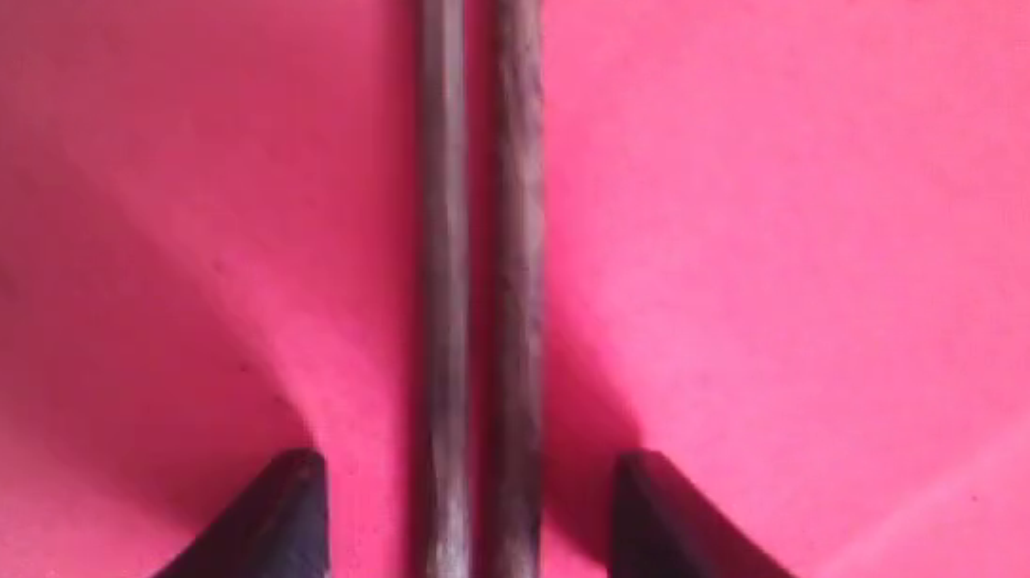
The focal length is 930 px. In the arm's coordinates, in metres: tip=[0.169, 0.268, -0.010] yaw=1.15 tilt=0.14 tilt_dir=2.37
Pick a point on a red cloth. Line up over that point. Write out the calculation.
Red cloth: pixel (810, 126)
Going straight down, the gripper lands at: (457, 483)
Gap right in the picture ≈ 0.046 m
Gap up in the picture ≈ 0.049 m
Picture right, in the arm's axes = (cos(yaw), sin(yaw)) = (cos(1.15), sin(1.15)) = (0.408, 0.913)
Picture up, in the arm's axes = (-sin(yaw), cos(yaw)) = (-0.913, 0.408)
Move = gap right · picture right + gap up · picture up = 0.046 · (0.408, 0.913) + 0.049 · (-0.913, 0.408) = (-0.026, 0.062) m
Target = tip + move = (0.169, 0.268) + (-0.026, 0.062) = (0.143, 0.330) m
Distance to move = √((-0.026)² + 0.062²) = 0.067 m
Lined up to begin with (within 0.02 m)? 0.067 ≥ 0.02, so no
